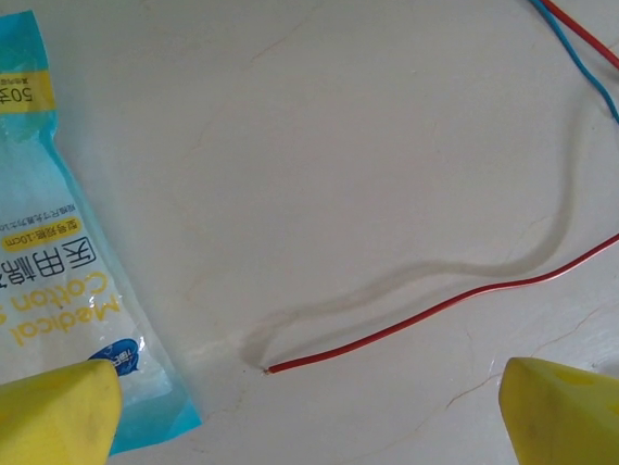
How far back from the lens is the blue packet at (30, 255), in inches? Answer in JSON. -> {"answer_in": 6.0}
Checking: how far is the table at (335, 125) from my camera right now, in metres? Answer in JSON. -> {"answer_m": 0.182}
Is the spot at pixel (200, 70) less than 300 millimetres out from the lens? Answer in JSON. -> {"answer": true}
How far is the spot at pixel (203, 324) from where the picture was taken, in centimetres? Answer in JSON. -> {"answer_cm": 18.7}
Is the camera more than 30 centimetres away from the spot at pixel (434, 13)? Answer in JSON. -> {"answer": false}
